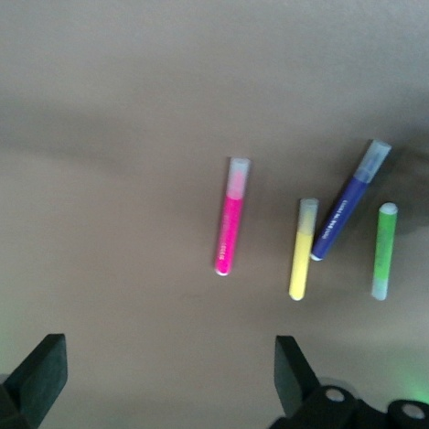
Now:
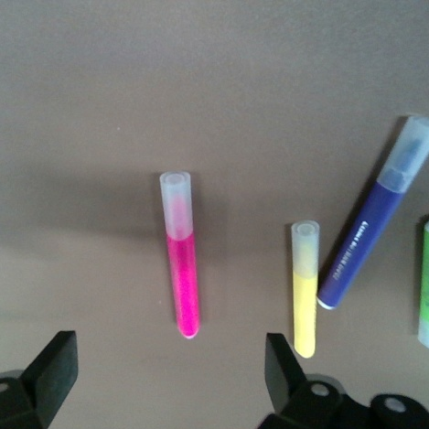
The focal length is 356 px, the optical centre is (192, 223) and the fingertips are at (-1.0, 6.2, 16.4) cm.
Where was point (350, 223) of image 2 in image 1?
[336, 202]
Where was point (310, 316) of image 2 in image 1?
[304, 265]
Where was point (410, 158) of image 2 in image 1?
[373, 163]
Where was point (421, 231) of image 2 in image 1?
[376, 211]
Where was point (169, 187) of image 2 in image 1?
[236, 165]
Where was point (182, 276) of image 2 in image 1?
[230, 225]
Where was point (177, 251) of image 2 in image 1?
[230, 207]
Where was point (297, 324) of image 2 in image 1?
[295, 270]
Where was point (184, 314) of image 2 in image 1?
[223, 255]
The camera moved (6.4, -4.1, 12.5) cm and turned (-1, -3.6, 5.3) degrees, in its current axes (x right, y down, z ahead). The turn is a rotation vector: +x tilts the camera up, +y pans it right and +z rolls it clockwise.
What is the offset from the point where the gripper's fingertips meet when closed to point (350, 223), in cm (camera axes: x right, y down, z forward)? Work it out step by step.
Same point in image 1: (336, 202)
Lens distortion: small
Corrected for the turn = (336, 202) rotated by (1, 3.6, -5.3) degrees = (360, 180)
Parallax in y = 180 - 223 = -43 px
Pixels from centre = 180 - 223 = -43 px
Depth = (focal length * move down - pixels from centre * move ahead) / parallax = (356 * (-4.1) - (-43) * 12.5) / (-43) = (-1459.6 - (-537.5)) / (-43) = -922.1 / (-43) = 21.4 cm
Right of the camera = (x - centre x) * depth / focal length = (350 - 192) * 21.4 / 356 = 9.5 cm
Down from the camera = (y - centre y) * depth / focal length = (223 - 223) * 21.4 / 356 = 0.0 cm
Offset = (right, down, depth) - fingertips = (9.5, 0.0, 21.4) - (-1.0, 6.2, 16.4) = (10.5, -6.2, 5.0) cm
Between the fingers? no
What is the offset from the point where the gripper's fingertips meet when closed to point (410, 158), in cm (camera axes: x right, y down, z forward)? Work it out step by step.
Same point in image 1: (373, 163)
Lens distortion: small
Corrected for the turn = (373, 163) rotated by (1, 3.6, -5.3) degrees = (396, 136)
Parallax in y = 136 - 158 = -22 px
Pixels from centre = 136 - 223 = -87 px
Depth = (focal length * move down - pixels from centre * move ahead) / parallax = (356 * (-4.1) - (-87) * 12.5) / (-22) = (-1459.6 - (-1087.5)) / (-22) = -372.1 / (-22) = 16.9 cm
Right of the camera = (x - centre x) * depth / focal length = (410 - 192) * 16.9 / 356 = 10.3 cm
Down from the camera = (y - centre y) * depth / focal length = (158 - 223) * 16.9 / 356 = -3.1 cm
Offset = (right, down, depth) - fingertips = (10.3, -3.1, 16.9) - (-1.0, 6.2, 16.4) = (11.3, -9.3, 0.5) cm
Between the fingers? no
